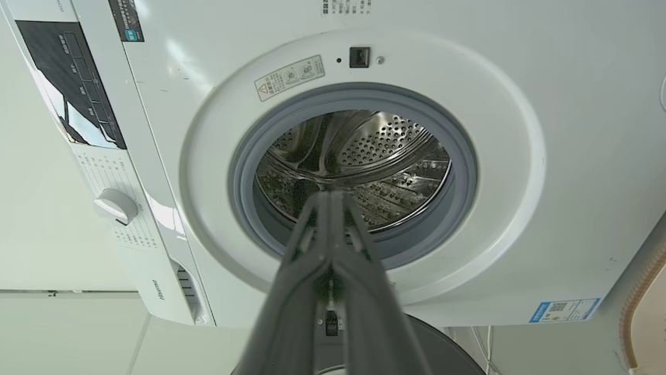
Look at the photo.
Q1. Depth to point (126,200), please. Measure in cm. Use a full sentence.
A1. The camera is separated from point (126,200) by 52.2 cm.

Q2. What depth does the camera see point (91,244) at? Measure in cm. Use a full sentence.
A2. From the viewpoint of this photo, point (91,244) is 127.7 cm away.

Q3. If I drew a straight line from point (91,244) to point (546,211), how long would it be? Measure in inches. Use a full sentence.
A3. Going straight from point (91,244) to point (546,211) covers 53.1 in.

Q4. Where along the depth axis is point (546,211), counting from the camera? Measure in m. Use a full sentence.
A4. From the lens, point (546,211) is about 0.539 m away.

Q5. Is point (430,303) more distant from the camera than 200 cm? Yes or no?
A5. no

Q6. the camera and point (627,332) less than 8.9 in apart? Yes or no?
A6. no

